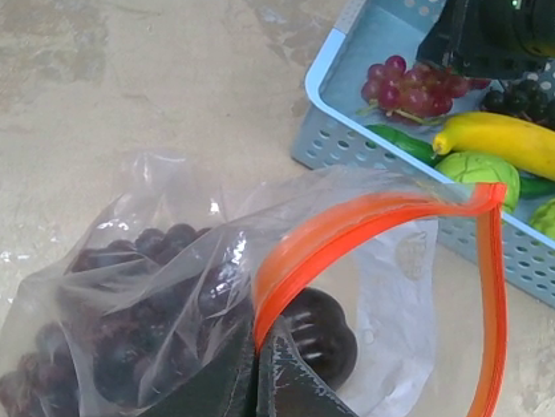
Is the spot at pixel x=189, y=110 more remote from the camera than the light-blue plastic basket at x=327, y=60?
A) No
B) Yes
B

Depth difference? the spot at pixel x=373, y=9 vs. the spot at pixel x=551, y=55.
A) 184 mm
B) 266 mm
A

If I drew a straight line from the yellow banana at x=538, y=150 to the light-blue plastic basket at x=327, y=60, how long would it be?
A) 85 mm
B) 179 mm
B

